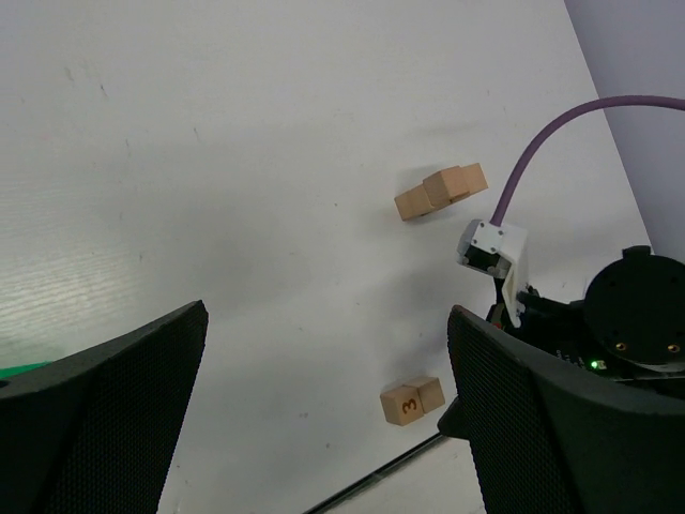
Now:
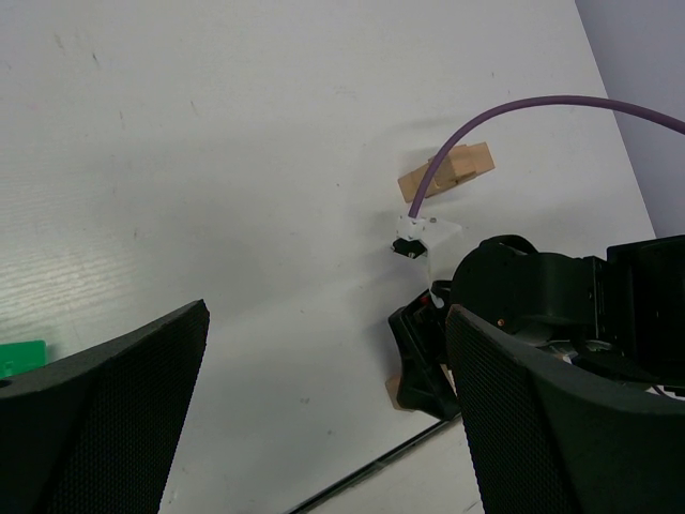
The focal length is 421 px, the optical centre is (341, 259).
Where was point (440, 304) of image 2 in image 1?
moved
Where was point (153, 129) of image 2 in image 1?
[158, 155]
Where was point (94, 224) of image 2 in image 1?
[102, 248]
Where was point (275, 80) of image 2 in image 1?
[275, 105]
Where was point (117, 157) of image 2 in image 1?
[123, 183]
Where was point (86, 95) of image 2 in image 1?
[94, 125]
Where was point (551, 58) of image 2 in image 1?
[546, 74]
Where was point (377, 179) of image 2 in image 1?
[374, 198]
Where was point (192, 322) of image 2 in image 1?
on the gripper
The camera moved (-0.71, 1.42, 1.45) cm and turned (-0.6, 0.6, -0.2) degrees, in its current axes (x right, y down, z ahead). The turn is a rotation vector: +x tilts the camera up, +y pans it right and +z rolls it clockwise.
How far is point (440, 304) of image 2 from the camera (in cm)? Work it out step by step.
In image 1: it moved, so can't triangulate
Depth by eye ≈ 33.1 cm
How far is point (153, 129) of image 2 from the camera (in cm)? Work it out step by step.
In image 1: (158, 155)
Lens distortion: small
With the camera's turn undone = (158, 155) rotated by (0.6, -0.6, 0.2) degrees = (153, 149)
Parallax in y = 149 − 129 = 20 px
Pixels from centre = 149 − 259 = -110 px
Depth = (focal length × move down − pixels from centre × move ahead) / parallax = (421 × 1.42 − (-110) × 1.45) / 20 = (597.82 − (-159.5)) / 20 = 757.32 / 20 = 37.9 cm
